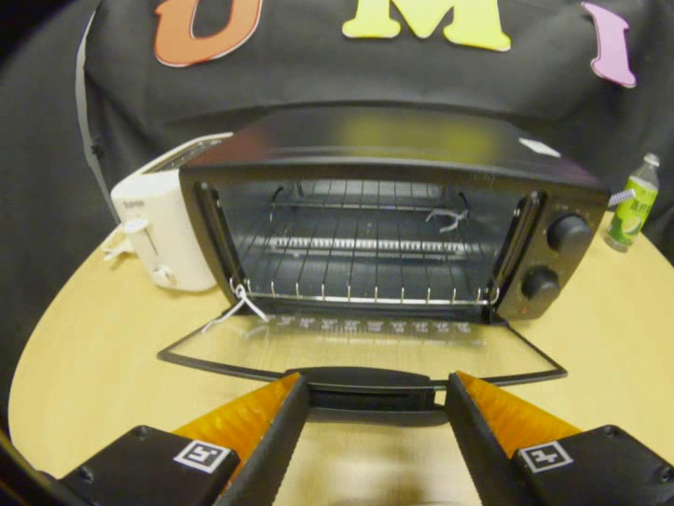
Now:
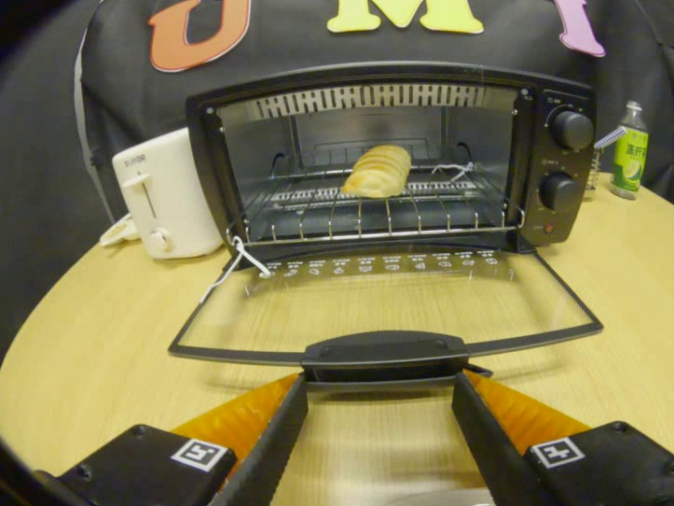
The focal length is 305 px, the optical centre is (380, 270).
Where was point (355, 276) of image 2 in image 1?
[342, 333]
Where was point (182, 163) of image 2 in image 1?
[182, 213]
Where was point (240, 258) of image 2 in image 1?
[241, 304]
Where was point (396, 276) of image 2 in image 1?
[378, 336]
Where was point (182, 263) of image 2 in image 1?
[184, 294]
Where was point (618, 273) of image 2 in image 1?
[578, 346]
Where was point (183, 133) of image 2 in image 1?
[178, 188]
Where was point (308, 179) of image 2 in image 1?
[306, 216]
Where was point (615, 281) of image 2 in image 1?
[572, 356]
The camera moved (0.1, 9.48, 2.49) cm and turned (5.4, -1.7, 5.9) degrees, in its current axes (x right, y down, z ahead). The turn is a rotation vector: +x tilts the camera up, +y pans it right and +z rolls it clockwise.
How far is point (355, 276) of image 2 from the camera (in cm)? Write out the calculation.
Match in image 1: (342, 333)
Lens distortion: too large to triangulate
Depth by eye ≈ 24.7 cm
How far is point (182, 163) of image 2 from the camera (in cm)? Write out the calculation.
Match in image 1: (182, 213)
Lens distortion: too large to triangulate
Depth by eye ≈ 22.6 cm
